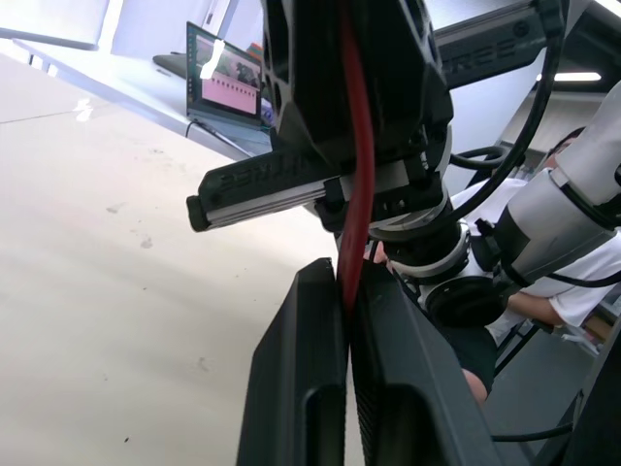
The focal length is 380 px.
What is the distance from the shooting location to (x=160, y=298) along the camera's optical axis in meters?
0.27

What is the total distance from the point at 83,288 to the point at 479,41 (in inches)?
9.83

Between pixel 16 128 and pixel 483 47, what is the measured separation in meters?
0.44

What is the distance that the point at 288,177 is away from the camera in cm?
12.3

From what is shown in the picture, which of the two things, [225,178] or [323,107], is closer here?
[323,107]

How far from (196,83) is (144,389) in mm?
936

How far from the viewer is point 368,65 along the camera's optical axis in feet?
0.21

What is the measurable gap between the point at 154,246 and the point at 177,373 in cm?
13.7

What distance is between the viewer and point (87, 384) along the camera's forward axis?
7.32 inches

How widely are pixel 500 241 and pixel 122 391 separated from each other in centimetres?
28.0

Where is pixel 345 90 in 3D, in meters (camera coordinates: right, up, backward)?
(0.006, 0.025, -0.068)

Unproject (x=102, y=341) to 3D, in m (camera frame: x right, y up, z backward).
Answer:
(-0.117, -0.061, -0.212)

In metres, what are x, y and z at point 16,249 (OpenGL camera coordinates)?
(-0.187, -0.010, -0.241)

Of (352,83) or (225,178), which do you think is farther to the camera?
(225,178)

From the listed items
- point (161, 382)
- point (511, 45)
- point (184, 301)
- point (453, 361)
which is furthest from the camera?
point (184, 301)

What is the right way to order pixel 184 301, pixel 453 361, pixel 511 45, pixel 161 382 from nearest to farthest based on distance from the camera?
1. pixel 453 361
2. pixel 511 45
3. pixel 161 382
4. pixel 184 301

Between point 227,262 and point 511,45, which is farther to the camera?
point 227,262

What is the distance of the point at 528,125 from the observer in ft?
0.66

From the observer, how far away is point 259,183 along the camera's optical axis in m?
0.12

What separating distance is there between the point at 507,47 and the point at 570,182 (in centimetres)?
18.7

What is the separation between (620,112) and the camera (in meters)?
0.24

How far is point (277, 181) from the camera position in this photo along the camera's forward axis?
0.406ft

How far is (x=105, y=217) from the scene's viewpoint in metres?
0.32
